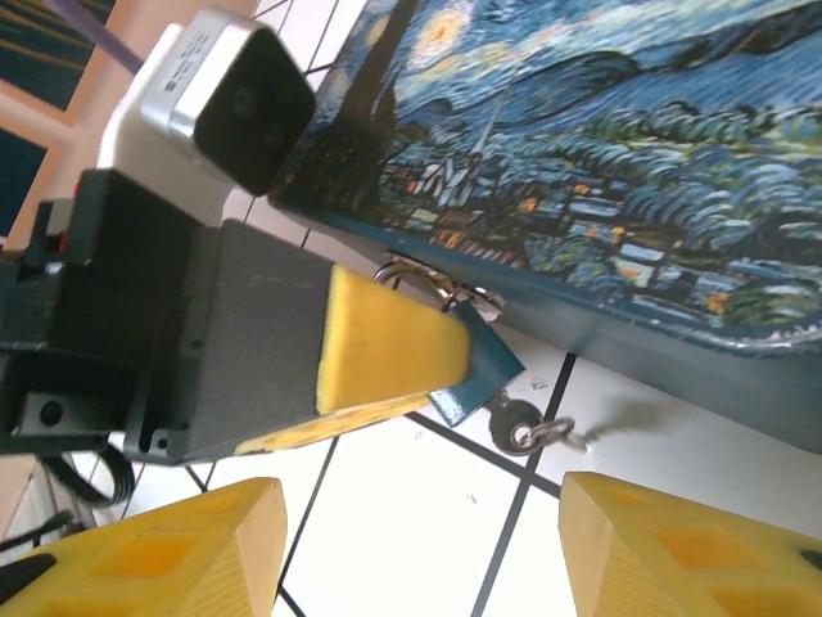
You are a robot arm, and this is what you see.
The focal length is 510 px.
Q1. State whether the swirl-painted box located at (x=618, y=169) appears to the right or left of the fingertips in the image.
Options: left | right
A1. right

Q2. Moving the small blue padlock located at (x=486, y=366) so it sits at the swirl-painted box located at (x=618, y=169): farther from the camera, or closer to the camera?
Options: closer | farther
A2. closer

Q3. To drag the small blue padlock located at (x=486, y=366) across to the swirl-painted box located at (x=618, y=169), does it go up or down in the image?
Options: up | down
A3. up

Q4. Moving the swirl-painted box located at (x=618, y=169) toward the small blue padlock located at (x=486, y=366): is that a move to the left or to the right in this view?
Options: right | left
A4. left

